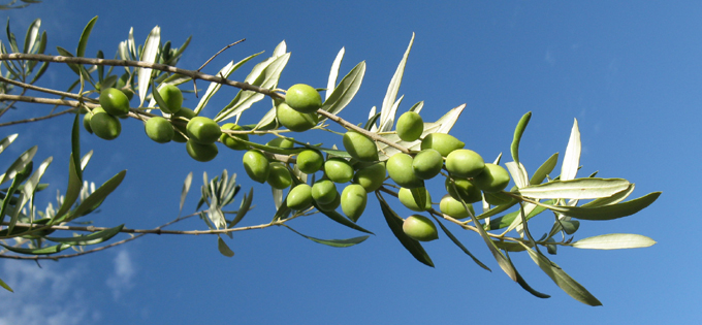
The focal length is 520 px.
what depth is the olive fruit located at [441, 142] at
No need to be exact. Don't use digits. two hundred sixty-two millimetres
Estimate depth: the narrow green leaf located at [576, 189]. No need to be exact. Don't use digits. two hundred fifty-one millimetres
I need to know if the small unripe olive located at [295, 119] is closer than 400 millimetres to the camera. yep
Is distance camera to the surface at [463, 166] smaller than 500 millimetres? yep
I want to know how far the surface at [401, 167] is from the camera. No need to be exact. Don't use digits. two hundred fifty-seven millimetres
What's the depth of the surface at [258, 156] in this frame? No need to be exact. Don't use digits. two hundred eighty-nine millimetres
